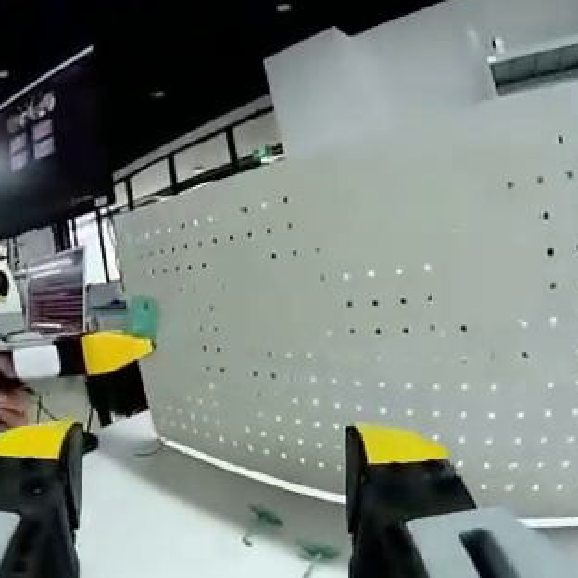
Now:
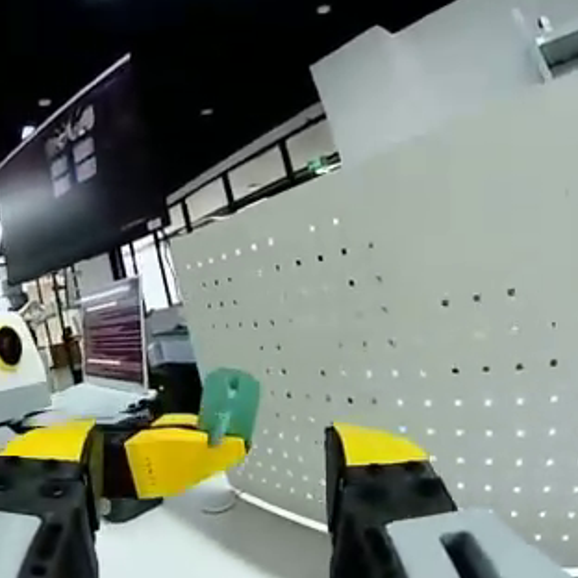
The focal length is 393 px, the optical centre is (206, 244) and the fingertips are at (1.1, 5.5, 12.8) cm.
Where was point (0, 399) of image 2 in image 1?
out of view
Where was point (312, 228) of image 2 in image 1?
[254, 214]
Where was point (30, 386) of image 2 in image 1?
[15, 313]
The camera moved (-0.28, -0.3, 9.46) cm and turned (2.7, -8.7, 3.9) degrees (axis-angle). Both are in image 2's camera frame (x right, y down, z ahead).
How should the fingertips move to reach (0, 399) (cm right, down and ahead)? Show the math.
In image 1: out of view, so can't triangulate
Estimated depth ~ 17.4 cm
Right of the camera ~ -10.8 cm
Down from the camera ~ 8.1 cm
From the fingertips = (right, down, depth) - fingertips = (-10.8, 8.1, 17.4) - (1.1, 5.5, 12.8) = (-11.9, 2.6, 4.6) cm
Between the fingers? no
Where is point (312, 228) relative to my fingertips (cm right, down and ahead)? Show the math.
In image 1: (254, 214)
Lens distortion: small
With the camera's turn undone = (254, 214) rotated by (-2.7, 8.7, -3.9) degrees = (314, 227)
Disparity in x = 314 - 312 = 2 px, too small to triangulate
Estimated depth ~ 32.7 cm
Right of the camera ~ 9.0 cm
Down from the camera ~ -1.3 cm
From the fingertips = (right, down, depth) - fingertips = (9.0, -1.3, 32.7) - (1.1, 5.5, 12.8) = (7.9, -6.8, 19.9) cm
Between the fingers? no
